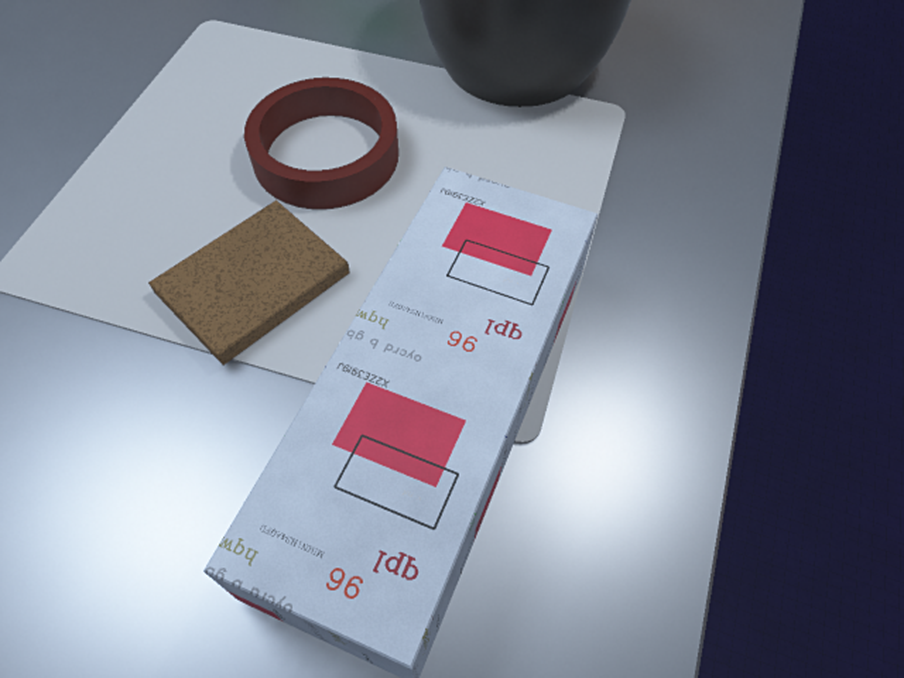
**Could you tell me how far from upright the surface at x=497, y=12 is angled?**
2 degrees

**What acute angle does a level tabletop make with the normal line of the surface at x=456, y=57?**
14 degrees

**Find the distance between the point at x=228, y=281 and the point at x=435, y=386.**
15.1 cm

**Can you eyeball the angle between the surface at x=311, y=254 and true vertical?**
90 degrees

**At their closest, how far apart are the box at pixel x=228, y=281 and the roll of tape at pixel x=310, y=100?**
0.8 cm

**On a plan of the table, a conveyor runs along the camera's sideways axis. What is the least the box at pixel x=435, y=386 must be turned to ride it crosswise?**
22 degrees

